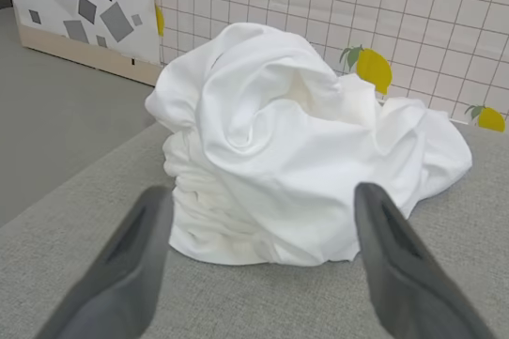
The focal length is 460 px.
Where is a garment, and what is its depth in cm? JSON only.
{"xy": [289, 134], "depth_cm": 24.3}
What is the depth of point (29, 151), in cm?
101.4
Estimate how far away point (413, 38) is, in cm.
89.0
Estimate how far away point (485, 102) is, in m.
0.883
